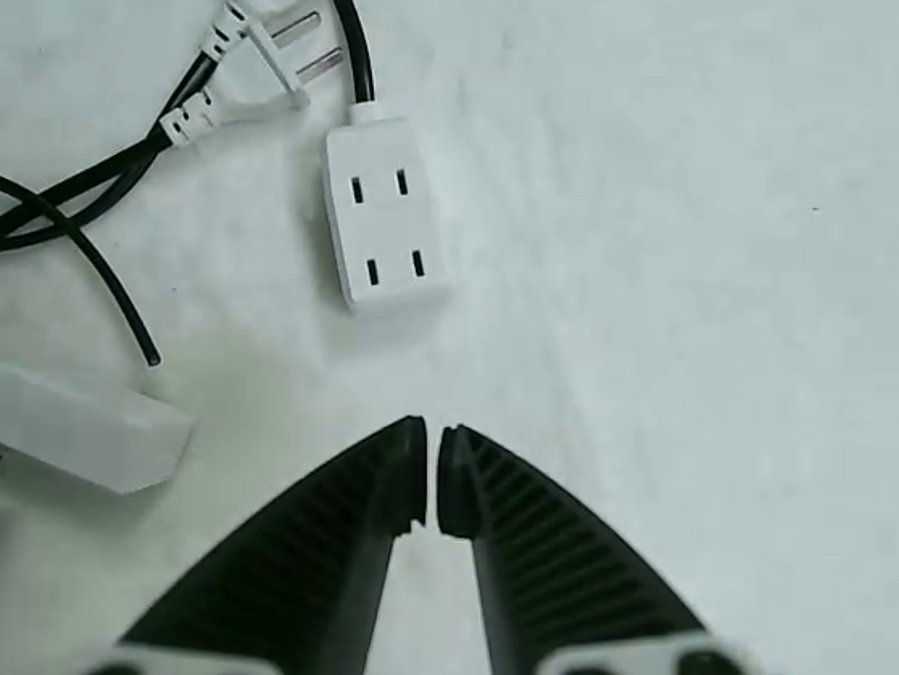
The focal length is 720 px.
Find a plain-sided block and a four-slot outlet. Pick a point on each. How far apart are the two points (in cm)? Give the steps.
Plain-sided block: at (71, 422), depth ≈ 18.7 cm
Four-slot outlet: at (381, 211), depth ≈ 18.9 cm
Offset across the image ≈ 9.6 cm
Depth offset = 18.9 - 18.7 = 0.2 cm
Total distance = √(offset across the image² + depth offset²) = √(9.6² + 0.2²) = 9.6 cm
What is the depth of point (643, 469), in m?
0.209
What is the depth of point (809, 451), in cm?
21.0
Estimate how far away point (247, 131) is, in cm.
21.0
